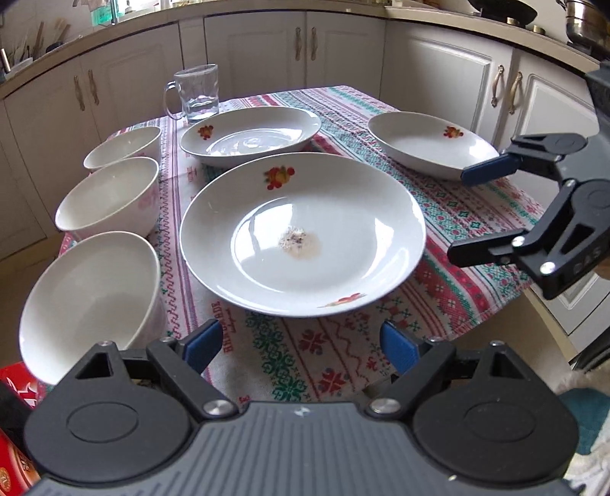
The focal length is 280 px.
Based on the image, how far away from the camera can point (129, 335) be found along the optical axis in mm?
155

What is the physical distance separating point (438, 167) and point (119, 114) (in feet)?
3.425

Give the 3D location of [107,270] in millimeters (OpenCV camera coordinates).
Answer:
(-134, 9, 162)

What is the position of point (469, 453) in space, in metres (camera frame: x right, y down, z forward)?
(0.032, 0.038, 0.038)

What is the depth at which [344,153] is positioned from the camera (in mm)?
336

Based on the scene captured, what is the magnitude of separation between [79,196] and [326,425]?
0.294 meters

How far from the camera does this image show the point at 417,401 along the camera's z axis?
0.207 feet

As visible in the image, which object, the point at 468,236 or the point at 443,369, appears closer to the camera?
the point at 443,369

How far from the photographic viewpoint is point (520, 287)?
0.616 ft

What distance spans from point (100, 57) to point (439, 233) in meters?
1.097

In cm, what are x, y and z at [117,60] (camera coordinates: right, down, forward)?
(-62.7, -66.7, 63.5)

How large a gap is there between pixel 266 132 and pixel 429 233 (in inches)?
10.65

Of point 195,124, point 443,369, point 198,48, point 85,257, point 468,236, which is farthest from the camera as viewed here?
point 198,48

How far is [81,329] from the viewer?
0.485 ft

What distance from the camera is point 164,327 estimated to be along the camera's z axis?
0.146m

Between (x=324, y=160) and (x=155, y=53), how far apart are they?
90.1 cm

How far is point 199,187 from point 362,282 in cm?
20.6

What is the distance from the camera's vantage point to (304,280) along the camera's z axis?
192 millimetres

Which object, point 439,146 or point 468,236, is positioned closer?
point 468,236

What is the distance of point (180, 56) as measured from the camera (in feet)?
2.409

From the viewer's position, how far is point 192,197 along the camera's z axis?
0.277 meters

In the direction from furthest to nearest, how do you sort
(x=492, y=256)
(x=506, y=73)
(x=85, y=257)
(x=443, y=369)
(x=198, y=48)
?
(x=198, y=48) > (x=506, y=73) > (x=85, y=257) > (x=492, y=256) > (x=443, y=369)

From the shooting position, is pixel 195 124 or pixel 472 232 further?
pixel 195 124
